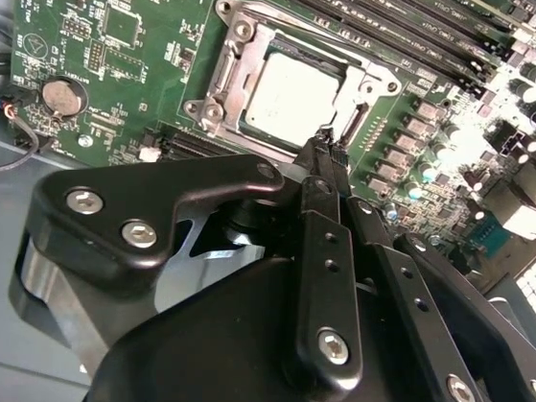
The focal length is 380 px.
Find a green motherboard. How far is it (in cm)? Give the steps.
Pixel: (135, 35)
Opposite edges: (34, 101), (530, 101)
Size in pixels = 530 − 34 = 496 px
Actual size ≈ 27.0 cm
Distance from the camera = focal length × actual size / size in pixels = 380 × 27.0 / 496 = 20.7 cm
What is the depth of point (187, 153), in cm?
22.3
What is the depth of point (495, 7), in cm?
18.0
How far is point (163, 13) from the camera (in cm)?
18.6
